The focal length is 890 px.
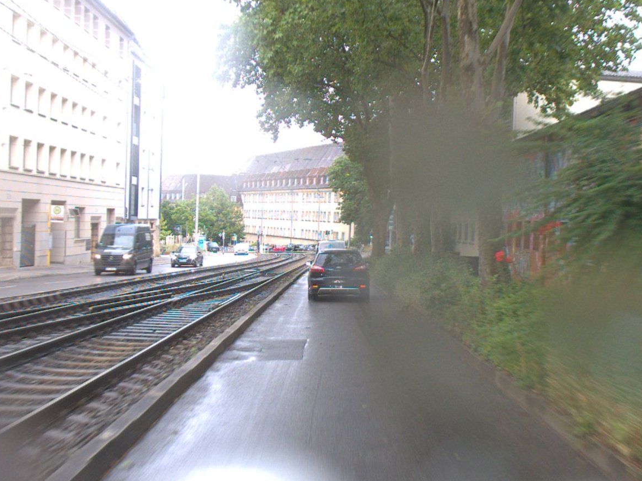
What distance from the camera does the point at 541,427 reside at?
7.29 m

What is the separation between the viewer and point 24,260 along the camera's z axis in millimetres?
47945

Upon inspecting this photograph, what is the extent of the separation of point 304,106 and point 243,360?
40.0m

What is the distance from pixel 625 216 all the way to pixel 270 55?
2495cm

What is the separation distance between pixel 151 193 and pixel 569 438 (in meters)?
75.2

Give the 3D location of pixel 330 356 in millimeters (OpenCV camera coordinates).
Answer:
(126, 1486, 11856)

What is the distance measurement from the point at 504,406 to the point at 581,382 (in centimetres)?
95

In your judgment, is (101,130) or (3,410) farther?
(101,130)

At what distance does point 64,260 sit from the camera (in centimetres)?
5442

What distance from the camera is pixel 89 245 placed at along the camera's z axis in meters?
59.1

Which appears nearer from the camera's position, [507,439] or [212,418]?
[507,439]

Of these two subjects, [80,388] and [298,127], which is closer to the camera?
[80,388]

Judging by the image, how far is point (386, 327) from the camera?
52.4ft

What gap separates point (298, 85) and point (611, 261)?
3953 centimetres

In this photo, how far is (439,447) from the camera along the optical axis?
6.55 metres

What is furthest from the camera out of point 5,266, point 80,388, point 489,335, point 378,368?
point 5,266

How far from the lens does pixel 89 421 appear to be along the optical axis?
7.63 metres

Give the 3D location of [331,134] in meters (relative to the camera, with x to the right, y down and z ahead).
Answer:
(0.70, -6.65, 58.12)

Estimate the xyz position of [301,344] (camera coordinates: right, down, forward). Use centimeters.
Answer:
(-29, 150, 1333)

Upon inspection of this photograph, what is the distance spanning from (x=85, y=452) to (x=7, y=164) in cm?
4124

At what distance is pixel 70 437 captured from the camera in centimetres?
658

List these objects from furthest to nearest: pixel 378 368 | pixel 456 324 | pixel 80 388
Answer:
1. pixel 456 324
2. pixel 378 368
3. pixel 80 388

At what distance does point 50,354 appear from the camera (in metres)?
12.0
